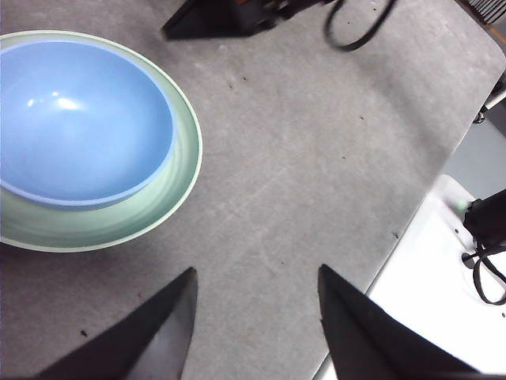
The bowl at <80, 119> — how far ahead of the fingertips along the approach axis?
1. 0.398 metres
2. 0.191 metres
=> 2
Is the plate at <159, 214> less than 0.2 metres away from the gripper tips or not?
1. Yes
2. No
=> 1
is the gripper right of the bowl at <80, 119>
1. Yes
2. No
=> 1
For the gripper to line up with the bowl at <80, 119>, what vertical move in the end effector's frame is needed?
1. down by 0.022 metres
2. up by 0.022 metres
=> 2
